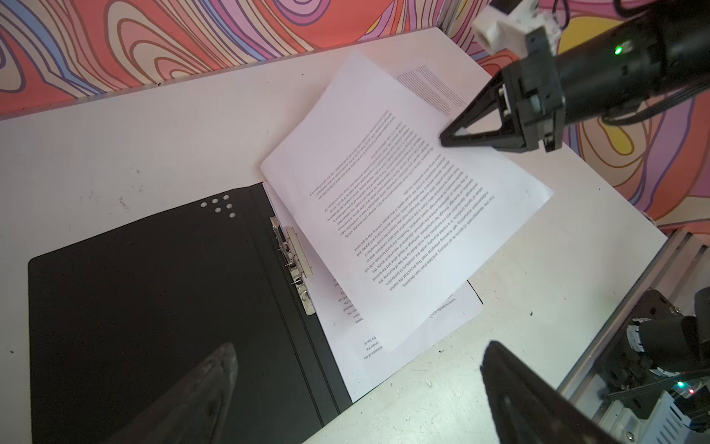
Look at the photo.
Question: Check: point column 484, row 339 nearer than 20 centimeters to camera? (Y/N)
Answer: N.

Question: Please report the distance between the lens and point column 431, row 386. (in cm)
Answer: From the lens, point column 431, row 386 is about 30.1 centimeters away.

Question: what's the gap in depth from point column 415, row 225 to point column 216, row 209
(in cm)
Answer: From the viewpoint, point column 216, row 209 is farther than point column 415, row 225 by approximately 7.9 centimeters.

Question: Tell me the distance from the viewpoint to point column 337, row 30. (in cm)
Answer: The depth of point column 337, row 30 is 59.6 centimeters.

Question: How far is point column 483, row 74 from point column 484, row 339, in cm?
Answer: The distance from point column 483, row 74 to point column 484, row 339 is 60.2 centimeters.

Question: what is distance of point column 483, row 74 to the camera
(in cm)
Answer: The estimated depth of point column 483, row 74 from the camera is 63.8 centimeters.

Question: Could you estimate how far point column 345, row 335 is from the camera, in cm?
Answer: Seen from the camera, point column 345, row 335 lies at a depth of 30.9 centimeters.

